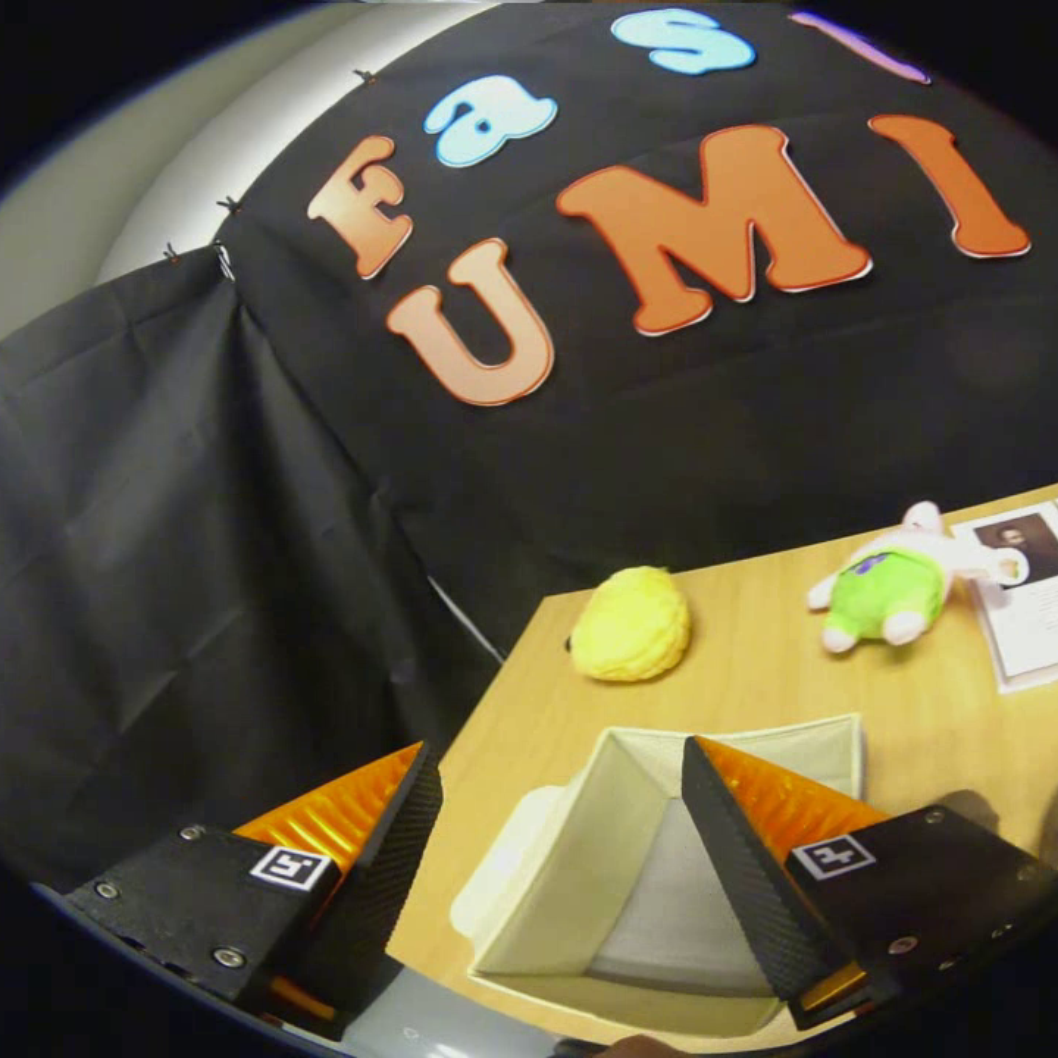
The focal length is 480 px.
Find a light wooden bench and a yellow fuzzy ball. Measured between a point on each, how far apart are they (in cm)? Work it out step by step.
Light wooden bench: pixel (927, 720), depth ≈ 31.5 cm
Yellow fuzzy ball: pixel (631, 625), depth ≈ 54.6 cm
Offset in the image plane ≈ 26.5 cm
Depth offset = 54.6 - 31.5 = 23.1 cm
Distance = √(offset in the image plane² + depth offset²) = √(26.5² + 23.1²) = 35.2 cm
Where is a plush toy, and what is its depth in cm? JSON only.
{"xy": [898, 581], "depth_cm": 36.1}
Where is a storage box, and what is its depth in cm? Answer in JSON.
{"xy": [619, 882], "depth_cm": 29.9}
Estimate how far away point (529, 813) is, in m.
0.462
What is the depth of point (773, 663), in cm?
49.1
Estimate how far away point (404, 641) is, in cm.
93.5
